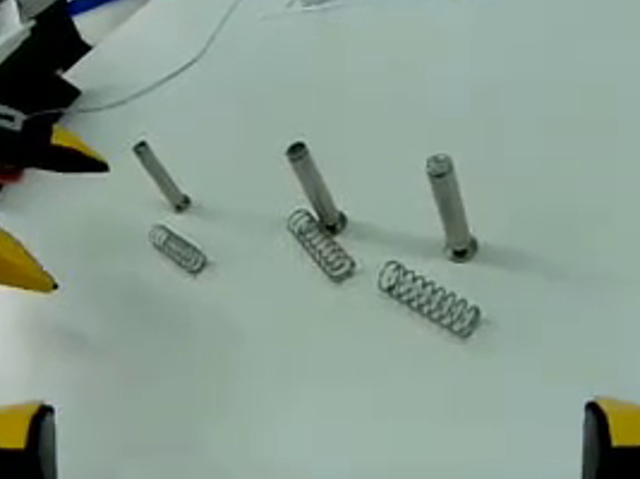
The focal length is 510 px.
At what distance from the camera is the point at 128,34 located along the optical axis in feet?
2.584

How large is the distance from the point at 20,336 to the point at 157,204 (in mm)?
149

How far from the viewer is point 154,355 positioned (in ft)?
0.876

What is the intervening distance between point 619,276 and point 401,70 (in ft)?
0.796

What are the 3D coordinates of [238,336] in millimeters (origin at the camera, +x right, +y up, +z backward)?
(-42, -51, -255)

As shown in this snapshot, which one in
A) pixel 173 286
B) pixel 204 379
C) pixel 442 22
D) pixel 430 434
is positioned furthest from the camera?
pixel 442 22

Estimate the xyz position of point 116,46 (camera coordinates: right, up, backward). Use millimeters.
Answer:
(-351, 321, -765)

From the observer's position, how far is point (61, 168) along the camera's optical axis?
0.310 m

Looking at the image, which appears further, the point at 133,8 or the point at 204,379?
the point at 133,8

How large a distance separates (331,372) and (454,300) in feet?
0.206

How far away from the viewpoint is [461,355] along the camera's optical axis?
0.668 feet

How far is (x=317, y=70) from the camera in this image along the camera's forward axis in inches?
16.56

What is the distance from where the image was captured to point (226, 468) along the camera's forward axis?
206 millimetres

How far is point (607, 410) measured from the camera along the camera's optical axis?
9.7 cm

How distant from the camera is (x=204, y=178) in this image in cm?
36.9

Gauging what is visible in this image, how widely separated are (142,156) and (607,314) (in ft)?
0.939

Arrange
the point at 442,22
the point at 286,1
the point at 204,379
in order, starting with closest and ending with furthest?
the point at 204,379
the point at 442,22
the point at 286,1

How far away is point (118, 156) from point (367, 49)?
257 millimetres

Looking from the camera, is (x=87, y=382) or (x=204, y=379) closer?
(x=204, y=379)

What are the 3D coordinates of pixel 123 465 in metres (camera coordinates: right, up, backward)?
(-0.097, -0.116, -0.222)

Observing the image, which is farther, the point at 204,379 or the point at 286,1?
the point at 286,1

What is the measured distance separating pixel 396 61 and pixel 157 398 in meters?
0.303

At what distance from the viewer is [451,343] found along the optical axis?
209 millimetres
